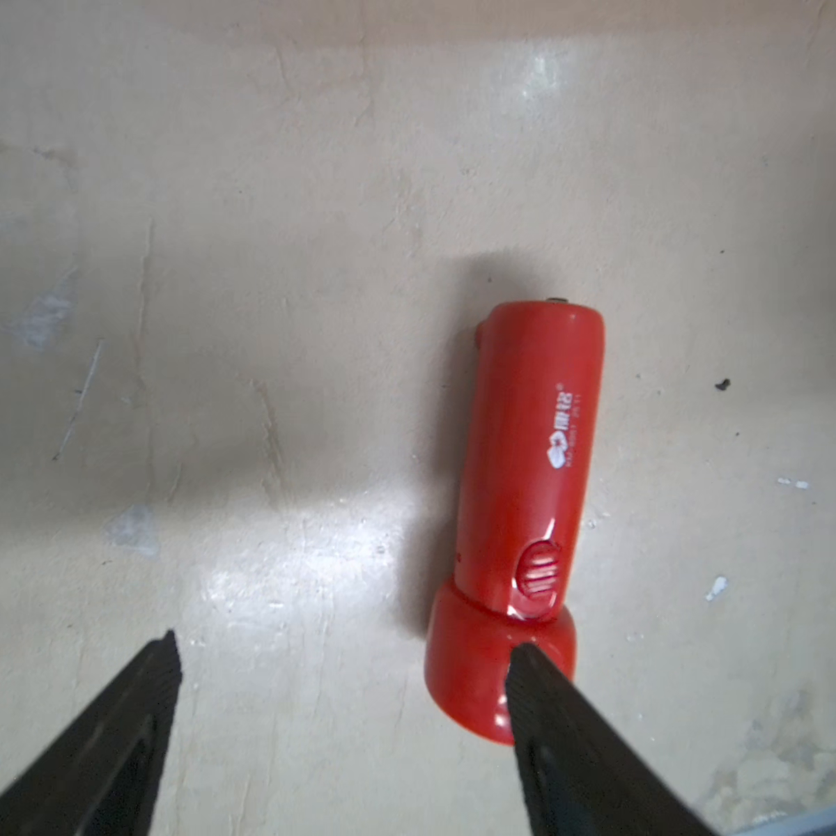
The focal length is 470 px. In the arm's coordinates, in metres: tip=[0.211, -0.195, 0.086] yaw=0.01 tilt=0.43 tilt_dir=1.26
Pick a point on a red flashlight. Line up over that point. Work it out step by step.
Red flashlight: at (542, 341)
Where the gripper would land: (320, 546)
Error right in the picture ≈ 0.062 m
Error up in the picture ≈ 0.065 m
Picture right, in the arm's axes = (cos(yaw), sin(yaw)) = (cos(0.01), sin(0.01)) = (1.000, 0.010)
Picture up, in the arm's axes = (-sin(yaw), cos(yaw)) = (-0.010, 1.000)
Move = error right × picture right + error up × picture up = 0.062 × (1.000, 0.010) + 0.065 × (-0.010, 1.000) = (0.061, 0.066) m
Goal = tip + move = (0.211, -0.195) + (0.061, 0.066) = (0.272, -0.129) m
Length of the move = √(0.061² + 0.066²) = 0.090 m
Lined up before moving (within 0.02 m)? 0.090 ≥ 0.02, so no
